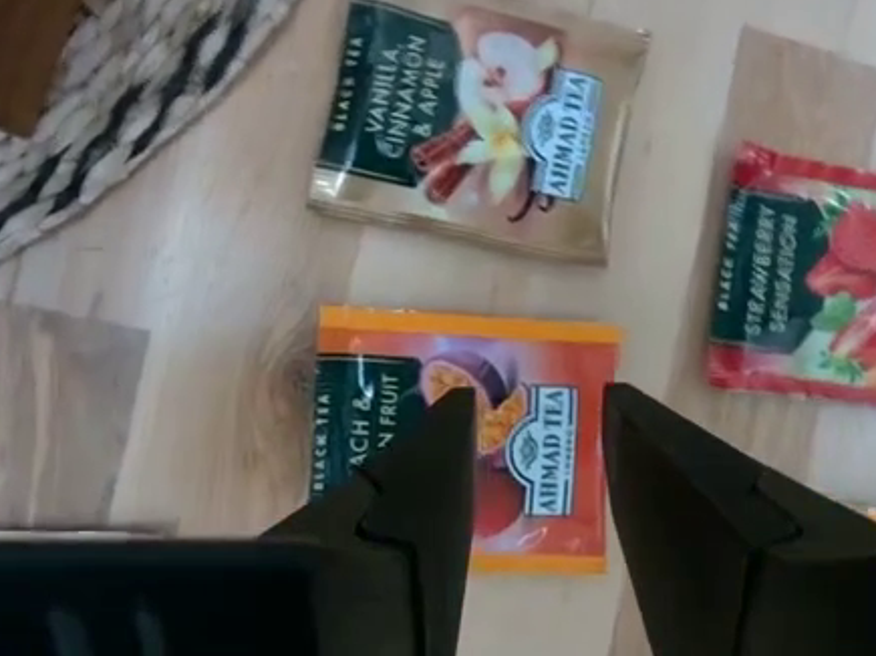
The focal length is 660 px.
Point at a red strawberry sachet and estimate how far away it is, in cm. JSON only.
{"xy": [842, 278], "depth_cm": 17.9}
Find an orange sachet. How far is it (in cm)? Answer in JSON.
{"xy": [546, 451], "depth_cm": 16.8}
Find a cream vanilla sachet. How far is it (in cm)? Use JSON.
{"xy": [478, 105], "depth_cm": 16.3}
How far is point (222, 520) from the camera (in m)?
0.158
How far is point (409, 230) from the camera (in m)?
0.164
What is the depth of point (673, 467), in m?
0.075
